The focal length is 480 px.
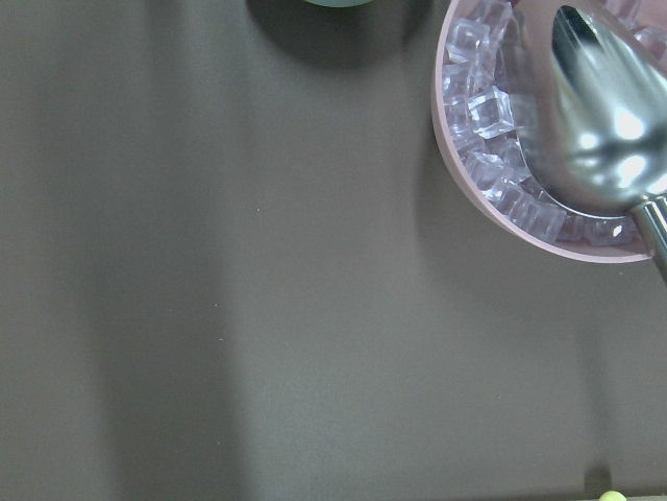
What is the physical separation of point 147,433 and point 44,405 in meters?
0.076

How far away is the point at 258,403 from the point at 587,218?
0.255 metres

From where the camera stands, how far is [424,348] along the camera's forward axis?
0.362 m

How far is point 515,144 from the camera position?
0.301 m

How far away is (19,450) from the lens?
1.132ft

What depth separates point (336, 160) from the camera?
1.166 feet

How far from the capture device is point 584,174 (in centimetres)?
27.3

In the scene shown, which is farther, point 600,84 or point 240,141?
point 240,141

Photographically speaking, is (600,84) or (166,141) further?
(166,141)

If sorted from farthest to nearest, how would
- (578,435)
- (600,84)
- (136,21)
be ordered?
(578,435), (136,21), (600,84)

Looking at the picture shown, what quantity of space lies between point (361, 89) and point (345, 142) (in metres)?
0.041

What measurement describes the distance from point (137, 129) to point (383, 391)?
26.3cm

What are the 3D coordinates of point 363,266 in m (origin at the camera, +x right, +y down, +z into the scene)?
(0.021, 0.013, 0.358)

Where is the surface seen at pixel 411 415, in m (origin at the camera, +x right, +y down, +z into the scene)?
(0.057, 0.125, 0.362)

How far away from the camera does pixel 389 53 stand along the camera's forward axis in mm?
357

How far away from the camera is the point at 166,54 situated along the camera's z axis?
0.346 metres

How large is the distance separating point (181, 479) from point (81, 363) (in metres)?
0.111

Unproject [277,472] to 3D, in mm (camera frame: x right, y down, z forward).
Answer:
(-42, 165, 357)

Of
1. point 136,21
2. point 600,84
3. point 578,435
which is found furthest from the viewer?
point 578,435

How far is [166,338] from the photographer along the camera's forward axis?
350 mm

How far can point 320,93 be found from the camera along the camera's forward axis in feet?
1.161

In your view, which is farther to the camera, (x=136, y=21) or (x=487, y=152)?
(x=136, y=21)

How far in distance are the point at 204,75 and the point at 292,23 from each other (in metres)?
0.074
